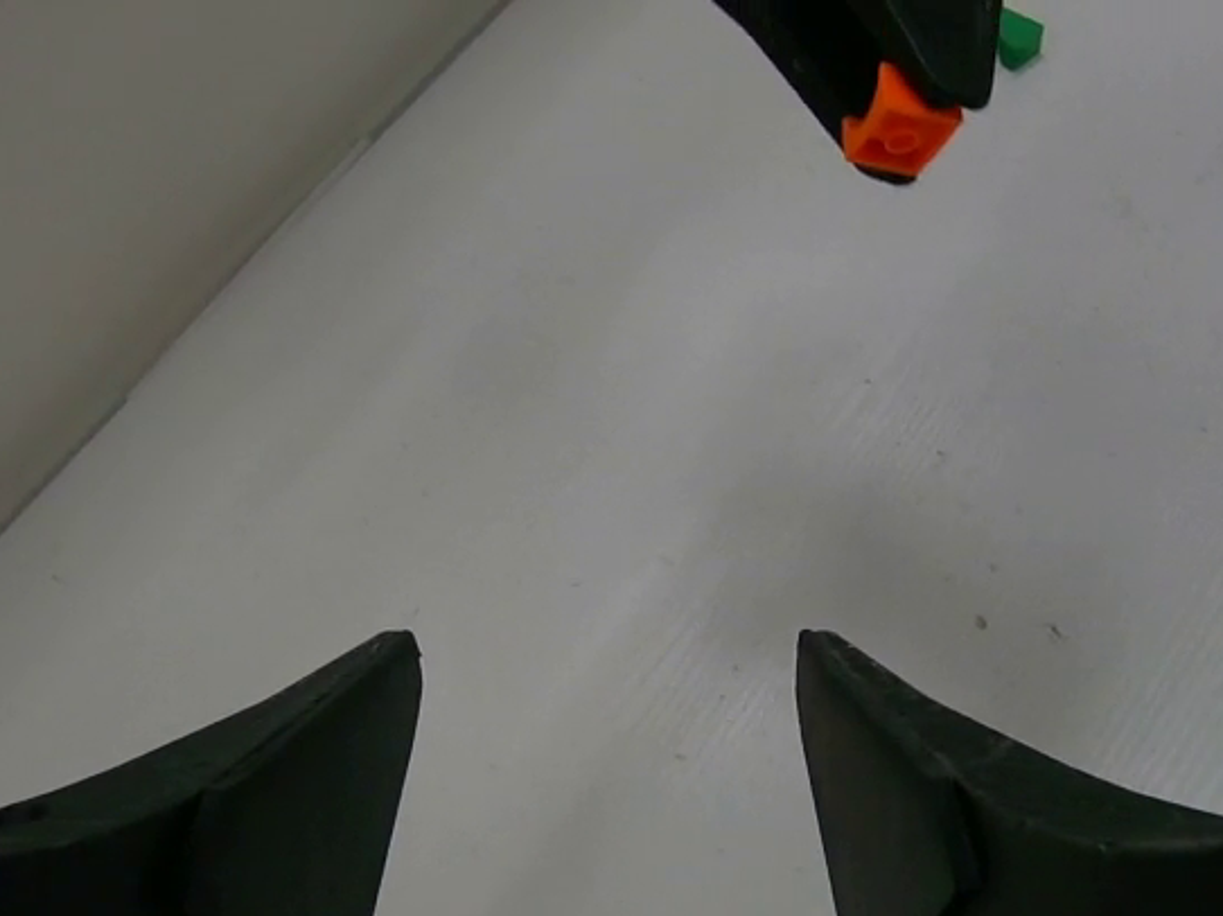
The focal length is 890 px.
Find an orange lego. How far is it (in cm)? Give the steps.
Location: (903, 134)
Edge pixels: (872, 167), (918, 98)
Span in the image = sqrt((918 - 872)**2 + (167 - 98)**2) = 83 px
Real span ~ 1.4 cm
Distance from the camera = focal length * real span / span in the image = 890 * 1.4 / 83 = 15.0 cm
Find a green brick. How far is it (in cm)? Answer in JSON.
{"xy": [1023, 34], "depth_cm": 45.8}
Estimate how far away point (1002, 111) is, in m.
0.46
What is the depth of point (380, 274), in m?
0.53
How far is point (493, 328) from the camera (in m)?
0.49
